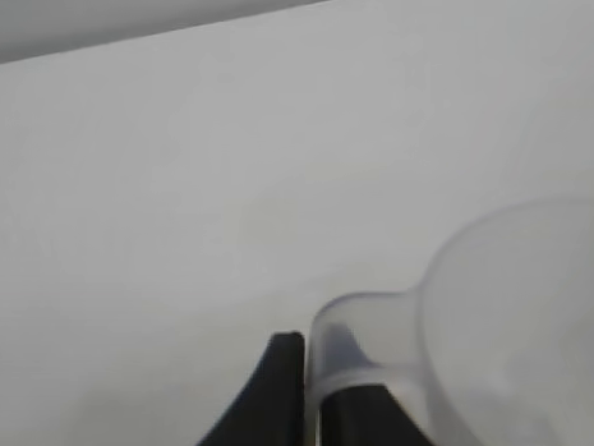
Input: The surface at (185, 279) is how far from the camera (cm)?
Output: 21.4 centimeters
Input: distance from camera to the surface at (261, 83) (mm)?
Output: 292 millimeters
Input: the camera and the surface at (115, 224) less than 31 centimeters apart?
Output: yes
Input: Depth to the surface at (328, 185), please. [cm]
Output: 24.5 centimeters
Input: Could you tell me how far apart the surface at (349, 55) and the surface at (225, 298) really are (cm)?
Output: 14.8 centimeters
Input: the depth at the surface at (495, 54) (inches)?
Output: 11.9 inches
